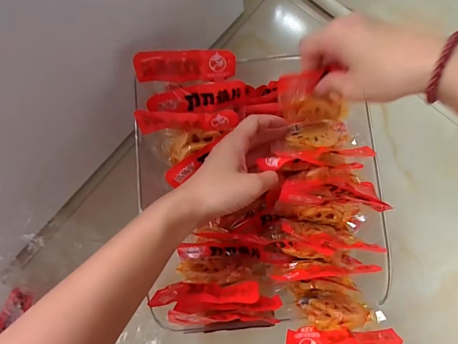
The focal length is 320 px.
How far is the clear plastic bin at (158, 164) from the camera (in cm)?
35.2
